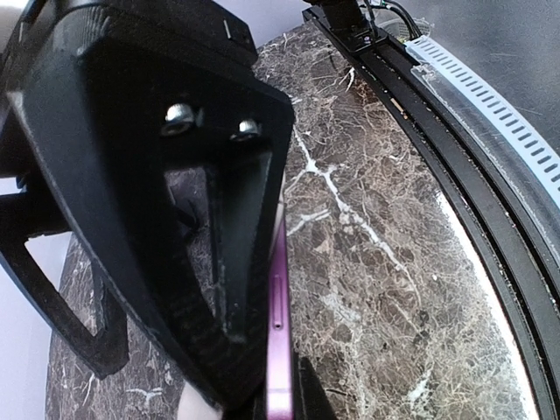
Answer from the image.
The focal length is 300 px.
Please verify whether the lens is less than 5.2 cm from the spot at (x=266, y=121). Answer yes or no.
No

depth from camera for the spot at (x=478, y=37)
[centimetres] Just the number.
30.5

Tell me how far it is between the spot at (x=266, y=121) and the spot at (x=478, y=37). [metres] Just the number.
0.436

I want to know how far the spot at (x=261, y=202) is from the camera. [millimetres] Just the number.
74

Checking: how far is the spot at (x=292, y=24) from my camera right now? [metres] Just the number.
0.626

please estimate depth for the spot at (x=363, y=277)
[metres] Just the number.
0.245

